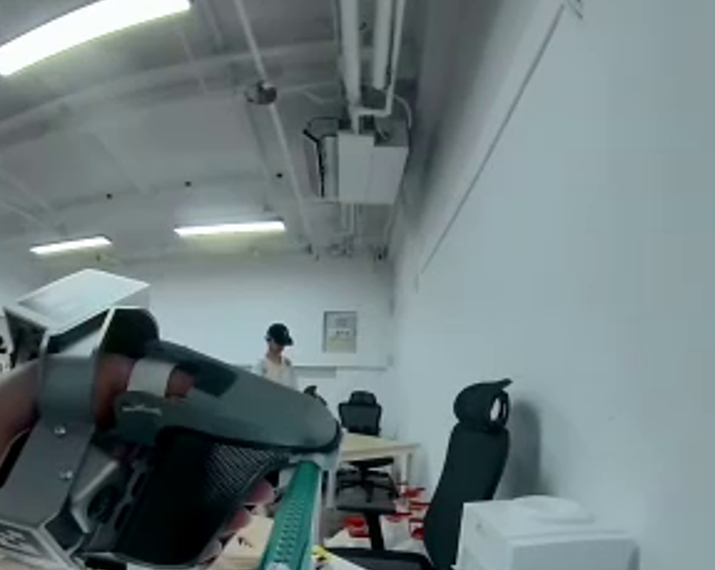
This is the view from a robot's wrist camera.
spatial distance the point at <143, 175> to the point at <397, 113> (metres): 2.76
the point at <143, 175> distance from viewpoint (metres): 3.81
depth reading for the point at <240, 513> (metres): 0.16
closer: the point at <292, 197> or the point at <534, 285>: point at <534, 285>
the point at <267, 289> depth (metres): 5.39
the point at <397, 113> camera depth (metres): 2.83
